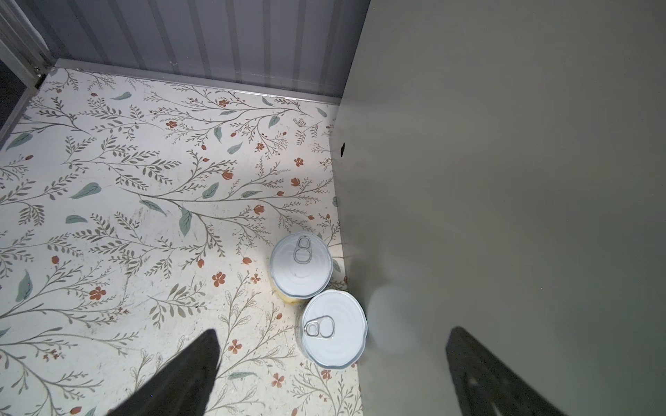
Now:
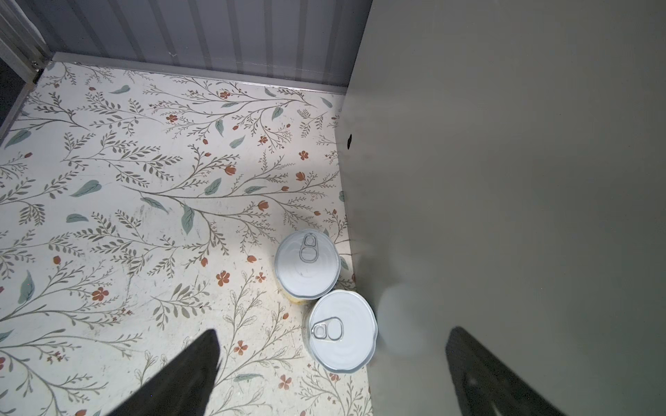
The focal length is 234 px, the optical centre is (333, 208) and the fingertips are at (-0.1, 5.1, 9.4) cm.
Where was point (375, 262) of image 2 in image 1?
[367, 264]
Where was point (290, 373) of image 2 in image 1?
[283, 371]
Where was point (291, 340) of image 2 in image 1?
[284, 339]
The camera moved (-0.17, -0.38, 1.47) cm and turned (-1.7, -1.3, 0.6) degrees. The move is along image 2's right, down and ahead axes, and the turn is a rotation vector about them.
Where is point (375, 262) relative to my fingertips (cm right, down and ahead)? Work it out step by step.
Same point in image 1: (367, 264)
Lens distortion: small
With the camera's turn undone = (367, 264) rotated by (1.7, 1.3, -0.6) degrees = (373, 257)
Disparity in y = 257 - 262 = -5 px, too small to triangulate
Depth ~ 26.1 cm
Right of the camera ~ 4.7 cm
Down from the camera ~ 5.7 cm
Offset = (right, down, depth) - fingertips = (4.7, 5.7, 26.1) - (-0.1, 5.1, 9.4) = (4.8, 0.6, 16.7) cm
Would closing now pinch that exact spot? no
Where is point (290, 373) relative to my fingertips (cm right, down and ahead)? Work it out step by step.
Same point in image 1: (283, 371)
Lens distortion: small
With the camera's turn undone = (283, 371) rotated by (1.7, 1.3, -0.6) degrees = (291, 361)
Disparity in y = 361 - 373 = -12 px
Pixels from centre = 361 - 208 = 153 px
Depth = (focal length * move down - pixels from centre * move ahead) / disparity = (234 * (-0.38) - 153 * 1.47) / (-12) = (-88.92 - 224.91) / (-12) = -313.83 / (-12) = 26.2 cm
Right of the camera ~ -4.8 cm
Down from the camera ~ 17.3 cm
Offset = (right, down, depth) - fingertips = (-4.8, 17.3, 26.2) - (-0.1, 5.1, 9.4) = (-4.7, 12.2, 16.8) cm
Would closing now pinch that exact spot? no
